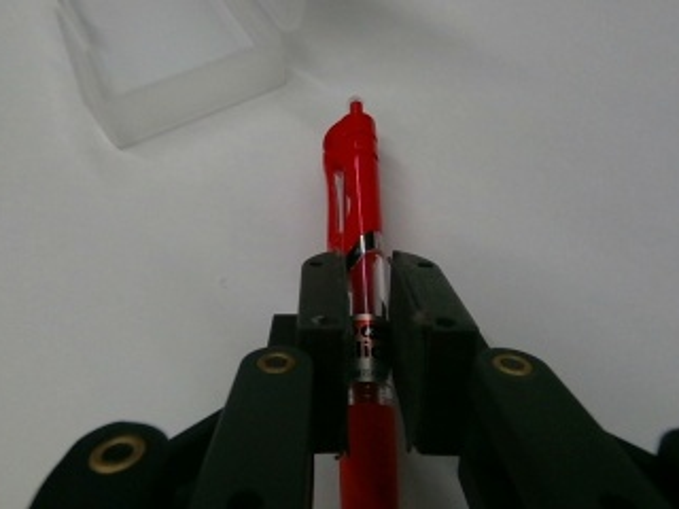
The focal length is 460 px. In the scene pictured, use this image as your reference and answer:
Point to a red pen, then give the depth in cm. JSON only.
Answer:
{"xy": [355, 191], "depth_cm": 10.6}

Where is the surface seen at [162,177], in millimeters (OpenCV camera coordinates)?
(-61, -26, 155)

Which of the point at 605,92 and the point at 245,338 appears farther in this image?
the point at 605,92

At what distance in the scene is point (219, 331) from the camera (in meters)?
0.123

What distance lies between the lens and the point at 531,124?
15.8 centimetres

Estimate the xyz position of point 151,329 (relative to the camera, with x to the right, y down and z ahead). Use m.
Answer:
(-0.052, 0.021, 0.125)

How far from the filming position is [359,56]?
0.184 m

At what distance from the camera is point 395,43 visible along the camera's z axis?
187 millimetres

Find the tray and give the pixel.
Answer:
(179, 73)

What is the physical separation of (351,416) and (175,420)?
5.2 cm

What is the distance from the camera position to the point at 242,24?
202mm

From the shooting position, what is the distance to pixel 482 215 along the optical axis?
0.457ft

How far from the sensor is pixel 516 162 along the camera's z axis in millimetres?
150

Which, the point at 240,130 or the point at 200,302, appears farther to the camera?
the point at 240,130

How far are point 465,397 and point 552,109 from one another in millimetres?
128

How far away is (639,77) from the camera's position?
167 mm

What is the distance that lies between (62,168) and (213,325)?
3.53 inches

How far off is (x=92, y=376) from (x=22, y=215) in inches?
2.72

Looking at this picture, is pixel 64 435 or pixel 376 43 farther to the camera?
pixel 376 43
